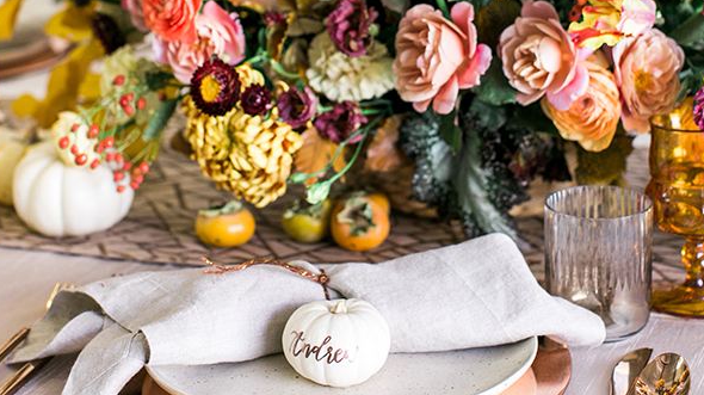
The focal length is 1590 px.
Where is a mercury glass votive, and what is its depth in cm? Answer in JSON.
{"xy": [600, 253], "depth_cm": 126.1}
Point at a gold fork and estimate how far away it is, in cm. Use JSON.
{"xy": [20, 371], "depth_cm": 120.5}
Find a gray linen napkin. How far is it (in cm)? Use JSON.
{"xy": [266, 301], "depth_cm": 121.1}
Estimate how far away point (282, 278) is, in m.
1.238
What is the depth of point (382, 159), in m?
1.504
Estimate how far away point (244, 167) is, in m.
1.440
